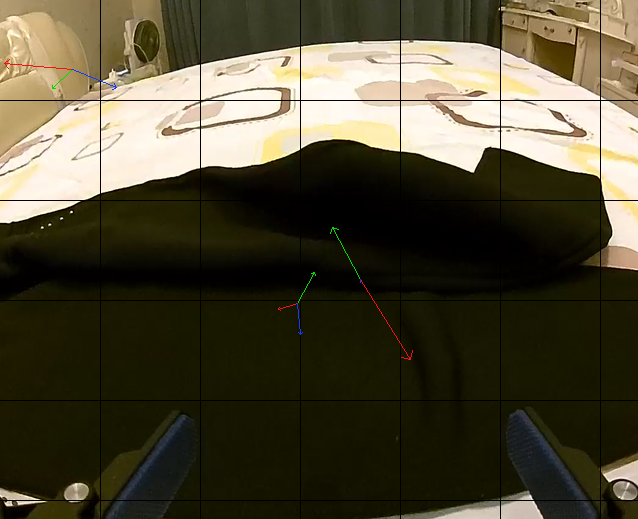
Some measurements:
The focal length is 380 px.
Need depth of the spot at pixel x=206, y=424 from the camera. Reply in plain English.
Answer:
Measured from the camera, the spot at pixel x=206, y=424 is 176 millimeters away.
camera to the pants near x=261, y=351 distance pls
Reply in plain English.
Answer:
The estimated depth of the pants near x=261, y=351 from the camera is 210 millimeters.
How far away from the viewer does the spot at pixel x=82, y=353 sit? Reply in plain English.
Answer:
The spot at pixel x=82, y=353 lies at roughly 219 millimeters from the camera.
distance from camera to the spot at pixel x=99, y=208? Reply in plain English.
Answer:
The picture puts the spot at pixel x=99, y=208 at a depth of 383 millimeters.
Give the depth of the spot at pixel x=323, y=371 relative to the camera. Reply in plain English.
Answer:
The camera is separated from the spot at pixel x=323, y=371 by 195 millimeters.
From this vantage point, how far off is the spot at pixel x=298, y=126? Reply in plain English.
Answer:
The distance from the camera to the spot at pixel x=298, y=126 is 528 millimeters.
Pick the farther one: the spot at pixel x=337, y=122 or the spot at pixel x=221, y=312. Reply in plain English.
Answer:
Measured from the camera, the farther of the spot at pixel x=337, y=122 and the spot at pixel x=221, y=312 is the spot at pixel x=337, y=122.
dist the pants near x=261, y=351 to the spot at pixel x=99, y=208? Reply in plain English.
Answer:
In the real scene, the pants near x=261, y=351 and the spot at pixel x=99, y=208 are separated by 304 millimeters, point to point.
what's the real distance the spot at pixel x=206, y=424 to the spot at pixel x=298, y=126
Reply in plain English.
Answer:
Measured in 3D, the distance from the spot at pixel x=206, y=424 to the spot at pixel x=298, y=126 is 449 millimeters.
